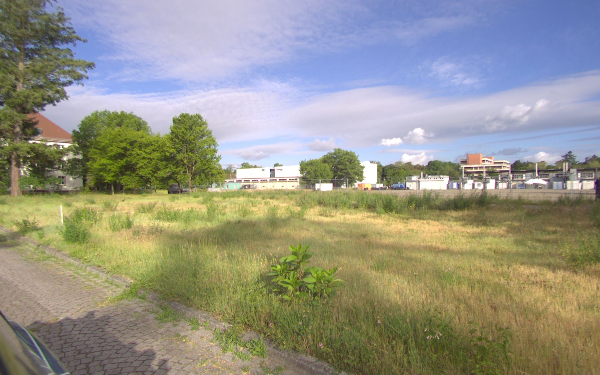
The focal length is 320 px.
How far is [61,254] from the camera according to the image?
290 inches

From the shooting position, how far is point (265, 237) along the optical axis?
30.5 feet

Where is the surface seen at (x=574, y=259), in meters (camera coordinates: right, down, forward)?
(5.14, 1.32, 6.19)

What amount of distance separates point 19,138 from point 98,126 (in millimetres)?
26268

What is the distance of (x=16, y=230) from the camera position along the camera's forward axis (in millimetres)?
11263

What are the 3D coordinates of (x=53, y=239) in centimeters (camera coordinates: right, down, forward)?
(-696, 144, 902)

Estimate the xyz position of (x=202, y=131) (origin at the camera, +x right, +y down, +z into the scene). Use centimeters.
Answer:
(-1339, -743, 4388)

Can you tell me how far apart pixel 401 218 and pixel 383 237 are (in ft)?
15.3

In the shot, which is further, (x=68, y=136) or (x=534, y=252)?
(x=68, y=136)

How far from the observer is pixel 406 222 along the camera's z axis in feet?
42.0

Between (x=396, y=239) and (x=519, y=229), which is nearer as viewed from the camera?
(x=396, y=239)

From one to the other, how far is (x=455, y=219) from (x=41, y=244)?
13.7 metres

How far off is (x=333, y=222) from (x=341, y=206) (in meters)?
4.03

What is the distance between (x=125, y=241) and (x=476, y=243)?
877cm

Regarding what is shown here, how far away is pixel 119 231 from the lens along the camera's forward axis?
10.0 meters

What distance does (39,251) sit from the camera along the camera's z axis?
26.9ft

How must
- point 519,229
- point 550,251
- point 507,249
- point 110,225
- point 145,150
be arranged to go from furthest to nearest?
1. point 145,150
2. point 110,225
3. point 519,229
4. point 507,249
5. point 550,251

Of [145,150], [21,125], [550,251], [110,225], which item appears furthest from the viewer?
[145,150]

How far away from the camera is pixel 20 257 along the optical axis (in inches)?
296

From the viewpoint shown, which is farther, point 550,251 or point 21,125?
point 21,125

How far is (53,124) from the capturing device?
7438 centimetres

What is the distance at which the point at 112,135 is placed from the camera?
51.8 meters

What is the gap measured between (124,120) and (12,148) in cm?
3519
